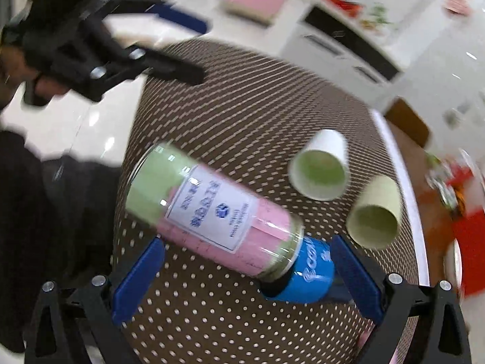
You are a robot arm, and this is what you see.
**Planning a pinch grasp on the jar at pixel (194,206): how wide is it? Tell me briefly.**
Maybe 2.3 inches.

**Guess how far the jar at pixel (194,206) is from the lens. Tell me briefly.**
Its depth is about 5.0 inches.

